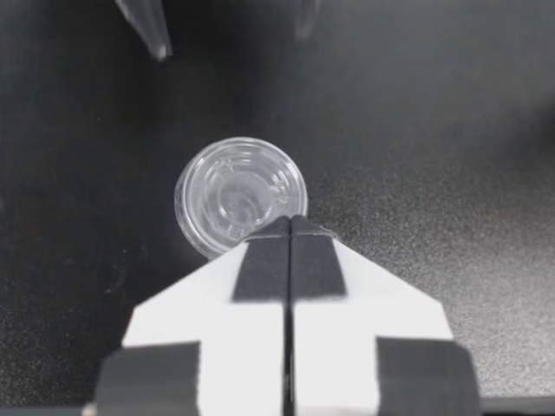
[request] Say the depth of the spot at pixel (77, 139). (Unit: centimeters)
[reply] The depth is 20.5 cm.
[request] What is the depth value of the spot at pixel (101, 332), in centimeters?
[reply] It's about 19.3 cm away.
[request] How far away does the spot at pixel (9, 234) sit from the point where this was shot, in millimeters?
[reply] 193 mm.
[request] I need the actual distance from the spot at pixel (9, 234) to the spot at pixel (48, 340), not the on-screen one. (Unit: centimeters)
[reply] I get 3.9 cm.
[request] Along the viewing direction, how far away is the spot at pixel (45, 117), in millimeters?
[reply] Maybe 204 mm.
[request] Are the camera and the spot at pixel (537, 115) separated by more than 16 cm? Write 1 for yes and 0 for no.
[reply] 1
